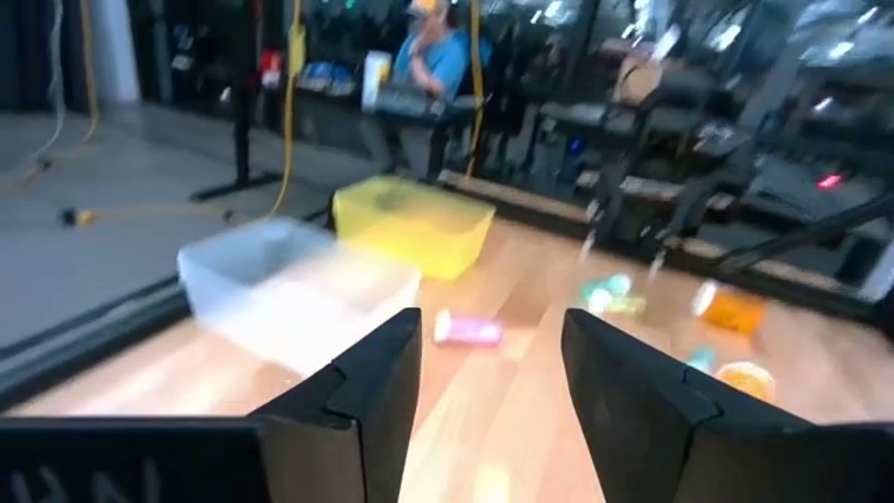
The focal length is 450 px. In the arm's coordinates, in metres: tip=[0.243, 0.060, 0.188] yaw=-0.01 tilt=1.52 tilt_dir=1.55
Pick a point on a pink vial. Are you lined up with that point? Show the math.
Pink vial: at (457, 330)
Spot straight below the gripper: below the image
Error right in the image: about 0.031 m
Error up in the image: about 0.284 m
Image right, in the arm's axes = (cos(yaw), sin(yaw)) = (cos(-0.01), sin(-0.01)) = (1.000, -0.010)
Image up, in the arm's axes = (-sin(yaw), cos(yaw)) = (0.010, 1.000)
Move = error right * image right + error up * image up = 0.031 * (1.000, -0.010) + 0.284 * (0.010, 1.000) = (0.034, 0.284) m
Target = tip + move = (0.243, 0.060) + (0.034, 0.284) = (0.277, 0.344) m
Length of the move = sqrt(0.034^2 + 0.284^2) = 0.286 m
Lined up (within 0.02 m)? 0.286 >= 0.02, so no
